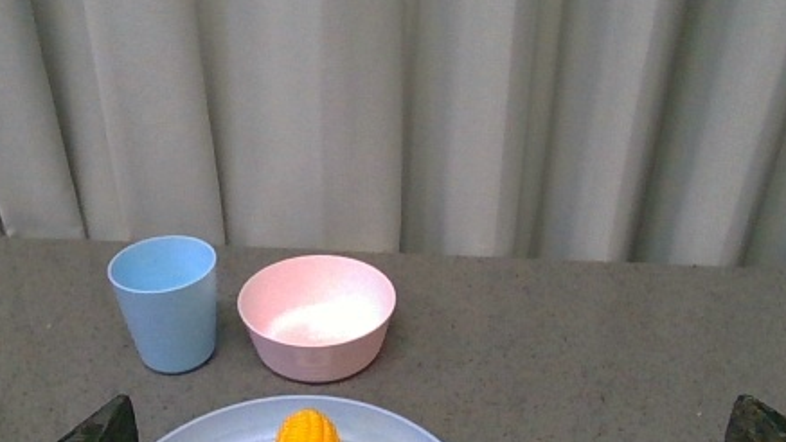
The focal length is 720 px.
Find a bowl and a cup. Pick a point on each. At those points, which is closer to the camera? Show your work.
Bowl: at (315, 311), depth ~ 60.5 cm
Cup: at (168, 297), depth ~ 49.9 cm
Compare the depths: 49.9 < 60.5
Closer: cup
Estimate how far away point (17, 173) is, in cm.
68.0
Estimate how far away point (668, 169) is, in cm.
67.4
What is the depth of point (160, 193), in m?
0.688
